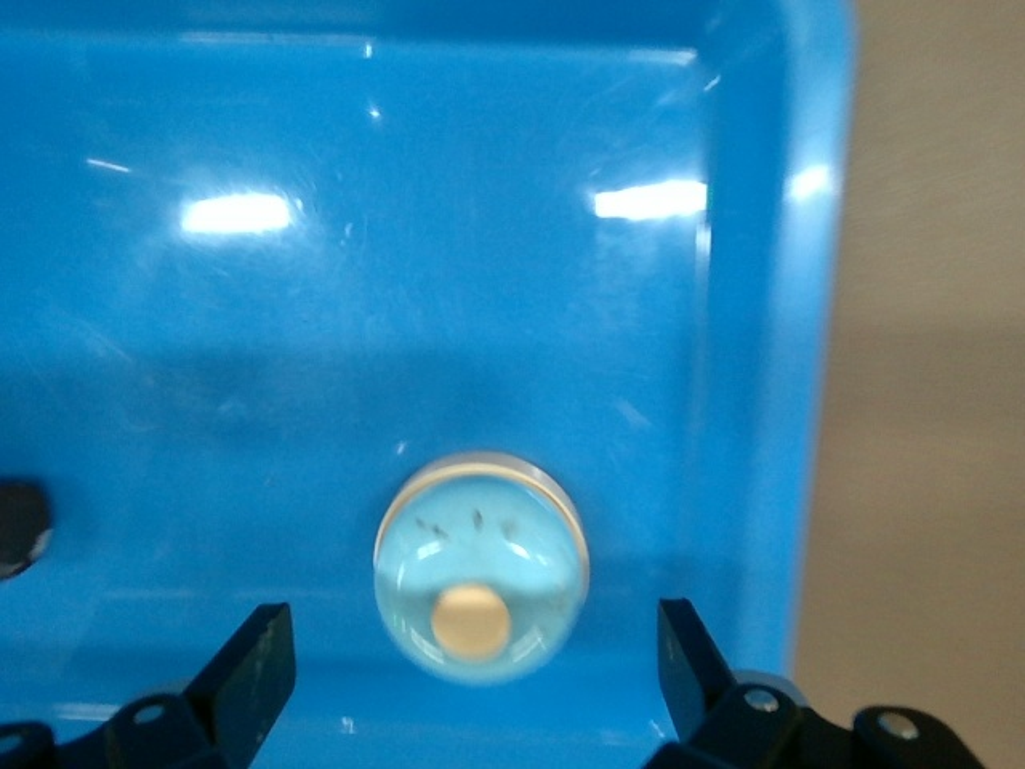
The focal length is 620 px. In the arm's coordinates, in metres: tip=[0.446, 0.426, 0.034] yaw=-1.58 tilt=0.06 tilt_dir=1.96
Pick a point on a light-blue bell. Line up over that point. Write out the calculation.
Light-blue bell: pixel (482, 567)
Where the gripper would land: (475, 612)
Error right in the picture ≈ 0.002 m
Error up in the picture ≈ 0.012 m
Picture right, in the arm's axes = (cos(yaw), sin(yaw)) = (cos(-1.58), sin(-1.58)) = (-0.009, -1.000)
Picture up, in the arm's axes = (-sin(yaw), cos(yaw)) = (1.000, -0.009)
Move = error right × picture right + error up × picture up = 0.002 × (-0.009, -1.000) + 0.012 × (1.000, -0.009) = (0.012, -0.002) m
Target = tip + move = (0.446, 0.426) + (0.012, -0.002) = (0.458, 0.424) m
Length of the move = √(0.012² + (-0.002)²) = 0.012 m
Lined up before moving (within 0.02 m)? 0.012 < 0.02, so yes
